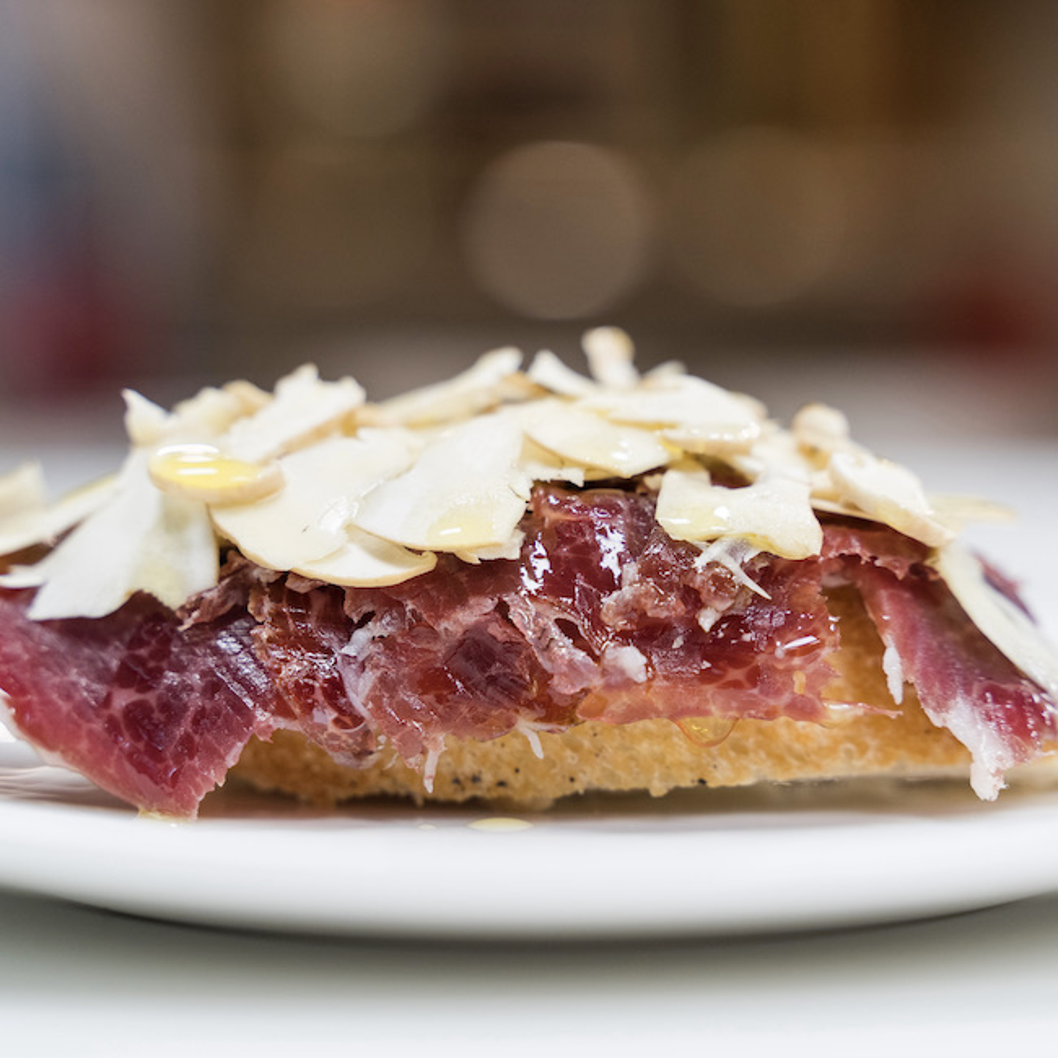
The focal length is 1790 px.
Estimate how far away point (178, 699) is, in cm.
19.7
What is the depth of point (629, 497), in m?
0.203
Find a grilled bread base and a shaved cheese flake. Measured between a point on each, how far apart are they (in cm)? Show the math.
Grilled bread base: pixel (650, 746), depth ≈ 20.3 cm
Shaved cheese flake: pixel (321, 507), depth ≈ 20.0 cm
Gap in the image plane ≈ 4.6 cm
Depth gap = 20.3 - 20.0 = 0.3 cm
Total distance = √(gap in the image plane² + depth gap²) = √(4.6² + 0.3²) = 4.6 cm
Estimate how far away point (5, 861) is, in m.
0.170
